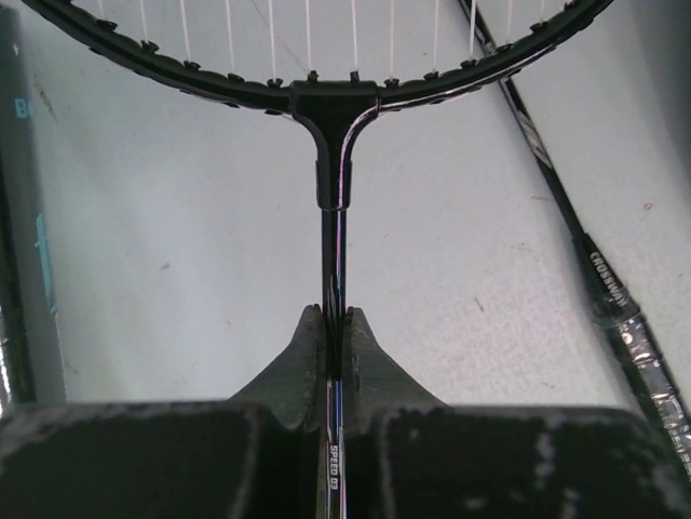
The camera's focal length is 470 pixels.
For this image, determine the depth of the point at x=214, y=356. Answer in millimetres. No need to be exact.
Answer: The camera sees the point at x=214, y=356 at a depth of 266 mm.
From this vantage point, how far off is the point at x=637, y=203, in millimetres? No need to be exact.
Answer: The point at x=637, y=203 lies at roughly 250 mm from the camera.
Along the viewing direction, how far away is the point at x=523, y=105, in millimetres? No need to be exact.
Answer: The point at x=523, y=105 appears at a camera distance of 232 mm.
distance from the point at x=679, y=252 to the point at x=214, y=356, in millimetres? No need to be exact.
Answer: The point at x=679, y=252 and the point at x=214, y=356 sit about 269 mm from each other.
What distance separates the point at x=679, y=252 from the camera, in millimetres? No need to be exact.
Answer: The point at x=679, y=252 appears at a camera distance of 258 mm.
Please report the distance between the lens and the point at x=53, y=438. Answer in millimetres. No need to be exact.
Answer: From the lens, the point at x=53, y=438 is about 33 mm away.
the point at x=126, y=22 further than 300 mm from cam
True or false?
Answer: false
